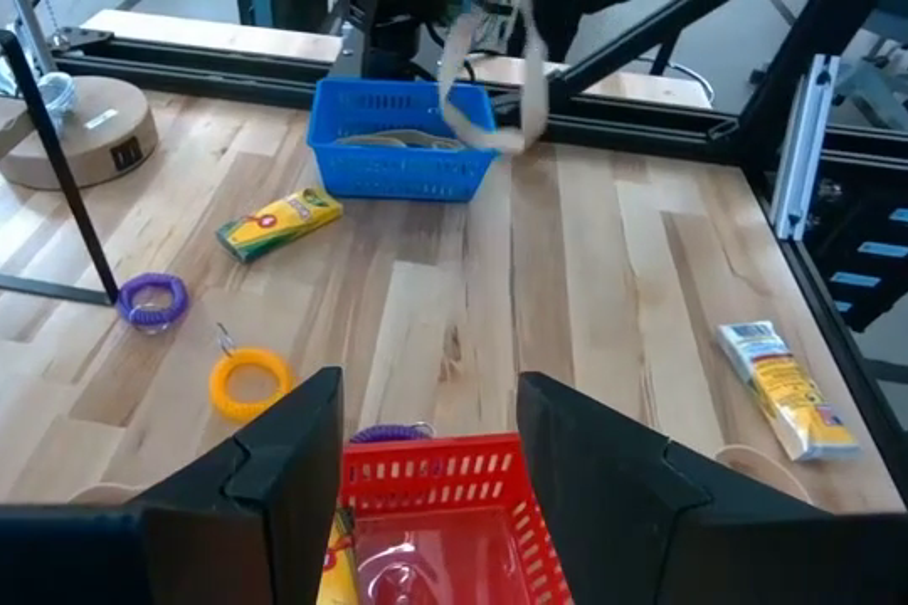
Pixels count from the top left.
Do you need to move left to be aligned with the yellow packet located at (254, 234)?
yes

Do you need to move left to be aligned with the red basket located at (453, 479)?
no

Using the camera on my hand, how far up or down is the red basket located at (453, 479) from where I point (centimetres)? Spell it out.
down twelve centimetres

